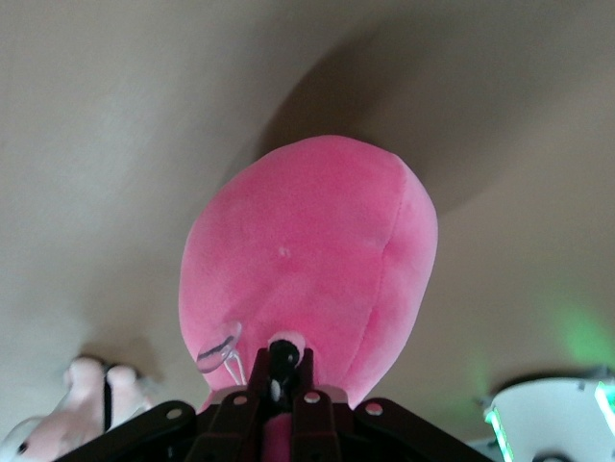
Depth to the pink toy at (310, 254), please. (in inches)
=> 6.7 in
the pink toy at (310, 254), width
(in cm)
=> 13.1 cm
